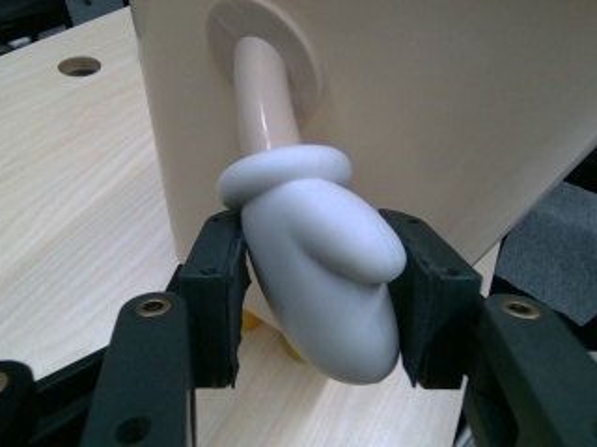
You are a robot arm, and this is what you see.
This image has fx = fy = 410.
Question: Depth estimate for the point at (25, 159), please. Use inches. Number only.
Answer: 14.5

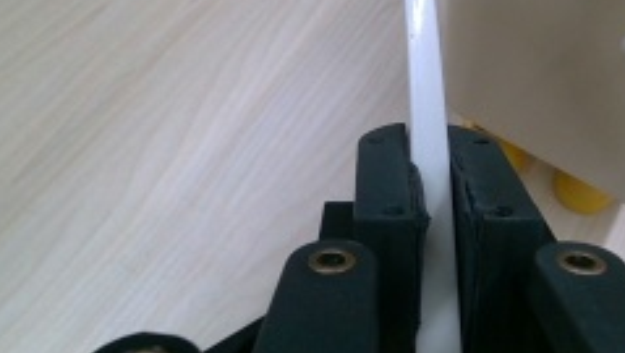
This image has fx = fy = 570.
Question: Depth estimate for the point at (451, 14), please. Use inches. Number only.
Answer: 9.3

